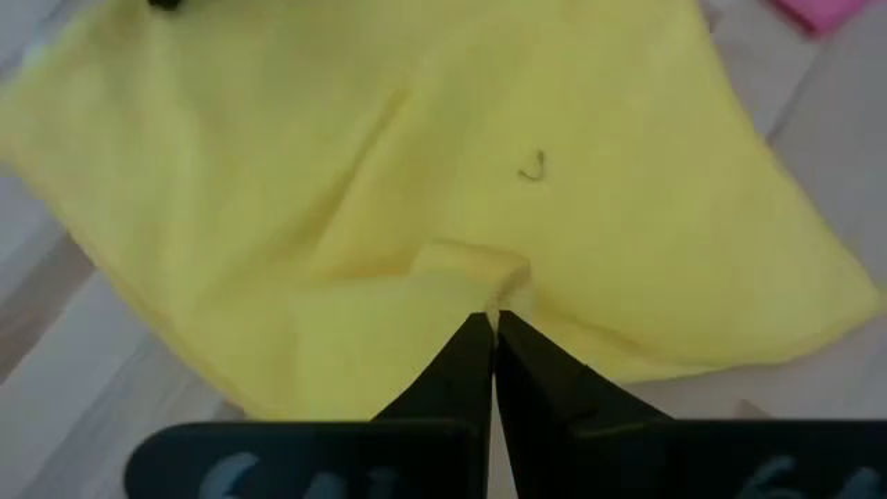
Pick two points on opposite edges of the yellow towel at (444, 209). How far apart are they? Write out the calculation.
True span ≈ 34.3 cm
Endpoints: (54, 209), (811, 209)
Apparent span = 811 - 54 = 757 px
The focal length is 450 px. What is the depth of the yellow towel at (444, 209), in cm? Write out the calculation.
Distance = focal length · true span / apparent span = 450 · 34.3 / 757 = 20.4 cm
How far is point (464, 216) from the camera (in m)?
0.196
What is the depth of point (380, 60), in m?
0.218
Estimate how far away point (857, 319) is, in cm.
17.0
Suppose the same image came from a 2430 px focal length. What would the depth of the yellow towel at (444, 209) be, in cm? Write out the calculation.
Distance = focal length · true span / apparent span = 2430 · 34.3 / 757 = 110.1 cm
